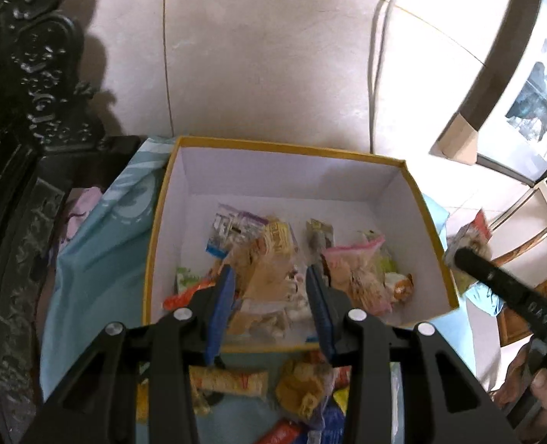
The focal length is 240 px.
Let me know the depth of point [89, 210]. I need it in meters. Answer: around 0.297 m
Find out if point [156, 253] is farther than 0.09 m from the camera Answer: yep
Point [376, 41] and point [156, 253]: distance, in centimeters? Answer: around 35.1 cm
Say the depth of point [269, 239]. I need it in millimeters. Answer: around 285 mm
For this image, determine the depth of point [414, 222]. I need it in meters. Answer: around 0.291 m
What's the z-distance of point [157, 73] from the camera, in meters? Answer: around 0.236 m
